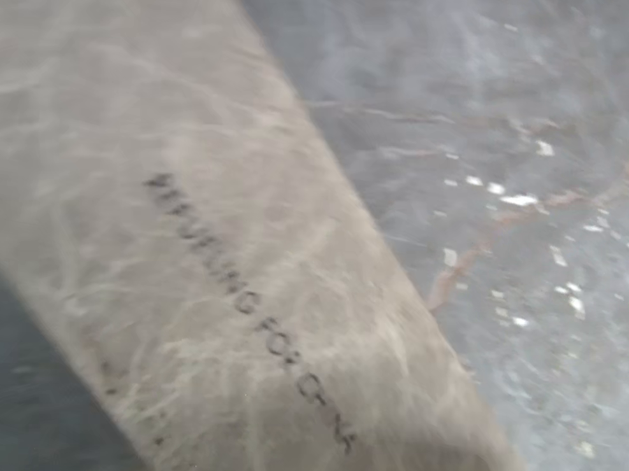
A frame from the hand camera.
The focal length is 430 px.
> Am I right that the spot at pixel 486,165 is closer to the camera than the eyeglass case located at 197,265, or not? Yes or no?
No.
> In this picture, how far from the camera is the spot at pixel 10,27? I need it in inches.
4.7
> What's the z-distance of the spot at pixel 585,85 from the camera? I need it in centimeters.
16.3
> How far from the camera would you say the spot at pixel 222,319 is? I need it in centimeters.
9.8
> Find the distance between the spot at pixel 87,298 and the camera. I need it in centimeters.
9.8
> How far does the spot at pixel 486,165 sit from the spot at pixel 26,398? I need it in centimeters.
14.9
